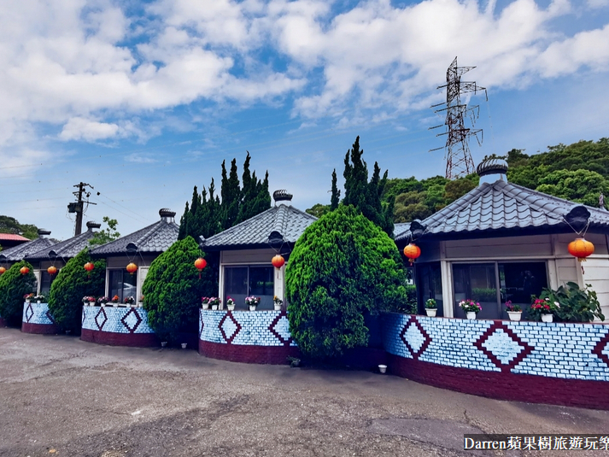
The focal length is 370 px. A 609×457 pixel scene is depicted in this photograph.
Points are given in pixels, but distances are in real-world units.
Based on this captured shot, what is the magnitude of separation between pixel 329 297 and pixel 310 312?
55 cm

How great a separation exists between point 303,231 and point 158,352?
622cm

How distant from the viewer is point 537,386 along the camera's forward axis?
21.5 ft

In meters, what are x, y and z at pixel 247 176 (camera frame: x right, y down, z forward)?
(-2.27, -2.06, 14.44)

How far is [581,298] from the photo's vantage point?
672cm

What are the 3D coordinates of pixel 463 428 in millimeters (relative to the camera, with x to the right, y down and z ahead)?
(2367, 2988, 5585)

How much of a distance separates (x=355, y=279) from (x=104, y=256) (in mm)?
10952

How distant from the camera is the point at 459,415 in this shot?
6.07 m

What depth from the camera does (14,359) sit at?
10712 millimetres

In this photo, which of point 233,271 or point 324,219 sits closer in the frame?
point 324,219

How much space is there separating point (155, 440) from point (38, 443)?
5.52 feet

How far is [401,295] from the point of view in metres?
8.45

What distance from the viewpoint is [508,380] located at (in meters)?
6.73

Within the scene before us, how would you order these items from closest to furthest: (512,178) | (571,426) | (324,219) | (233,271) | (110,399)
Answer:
1. (571,426)
2. (110,399)
3. (324,219)
4. (233,271)
5. (512,178)

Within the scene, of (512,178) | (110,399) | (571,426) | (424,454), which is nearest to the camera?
(424,454)

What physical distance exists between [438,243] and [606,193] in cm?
2092

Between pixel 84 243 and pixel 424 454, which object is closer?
pixel 424 454

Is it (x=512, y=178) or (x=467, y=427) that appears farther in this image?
(x=512, y=178)

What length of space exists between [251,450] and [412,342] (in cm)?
438

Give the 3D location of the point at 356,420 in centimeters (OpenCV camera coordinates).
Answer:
(82, 305, 587)

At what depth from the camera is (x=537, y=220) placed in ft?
23.0

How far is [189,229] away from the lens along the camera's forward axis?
41.1ft

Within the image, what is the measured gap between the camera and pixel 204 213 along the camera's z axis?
12.5 metres
